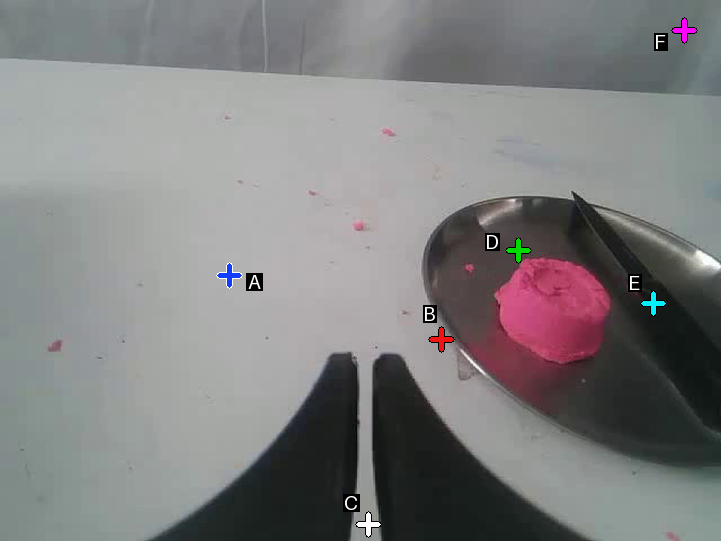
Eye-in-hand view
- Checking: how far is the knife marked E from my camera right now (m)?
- Roughly 0.395m
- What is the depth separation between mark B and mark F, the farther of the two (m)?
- Roughly 0.512m
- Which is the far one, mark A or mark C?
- Mark A
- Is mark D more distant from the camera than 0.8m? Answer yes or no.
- No
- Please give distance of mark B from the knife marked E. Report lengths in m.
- Roughly 0.162m
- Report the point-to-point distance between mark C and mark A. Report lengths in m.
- Roughly 0.189m
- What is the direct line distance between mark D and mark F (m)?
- Roughly 0.663m
